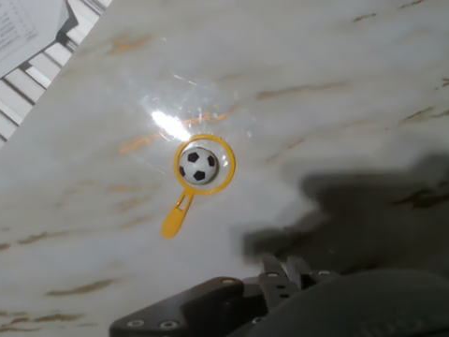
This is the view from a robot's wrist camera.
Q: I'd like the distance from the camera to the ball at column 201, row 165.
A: 38.2 centimeters
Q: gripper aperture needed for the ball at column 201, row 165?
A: 3.8 centimeters
